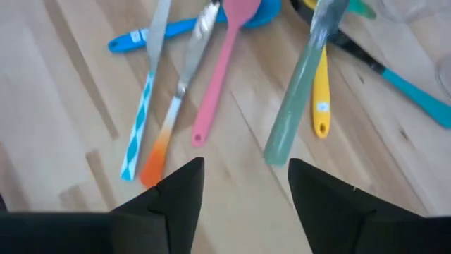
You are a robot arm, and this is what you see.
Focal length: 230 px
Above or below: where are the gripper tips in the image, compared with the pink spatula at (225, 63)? below
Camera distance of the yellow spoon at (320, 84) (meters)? 0.248 m
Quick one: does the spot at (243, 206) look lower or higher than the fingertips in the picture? lower
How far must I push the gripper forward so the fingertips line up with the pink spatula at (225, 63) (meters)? 0.165 m
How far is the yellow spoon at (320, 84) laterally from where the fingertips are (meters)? 0.092 m to the right
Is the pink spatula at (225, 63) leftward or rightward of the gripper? left
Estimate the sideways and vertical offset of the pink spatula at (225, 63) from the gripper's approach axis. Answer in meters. 0.011 m to the left, 0.033 m up
